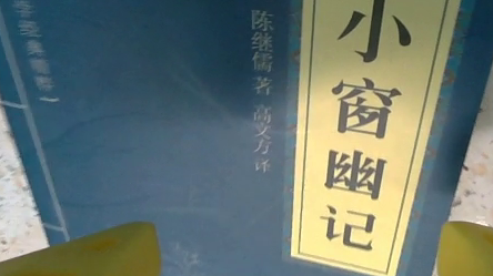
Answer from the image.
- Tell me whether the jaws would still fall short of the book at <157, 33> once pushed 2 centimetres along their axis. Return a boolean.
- True
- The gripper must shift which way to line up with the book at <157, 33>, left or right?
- That's left.
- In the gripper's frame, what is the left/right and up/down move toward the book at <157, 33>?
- It's 3.4 centimetres left and 3.6 centimetres up in the gripper's frame.
